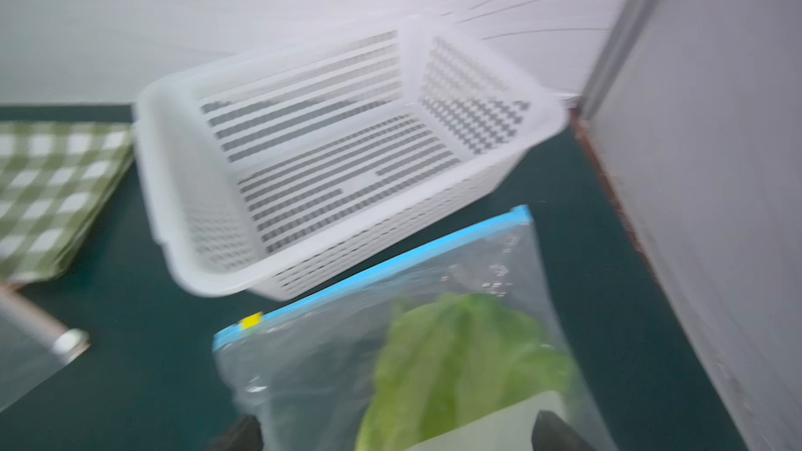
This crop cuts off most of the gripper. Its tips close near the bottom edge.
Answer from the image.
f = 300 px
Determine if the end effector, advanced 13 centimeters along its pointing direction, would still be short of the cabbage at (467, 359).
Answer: No.
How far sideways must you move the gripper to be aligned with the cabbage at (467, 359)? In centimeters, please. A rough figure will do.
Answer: 4 right
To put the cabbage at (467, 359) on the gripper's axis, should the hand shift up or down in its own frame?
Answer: down
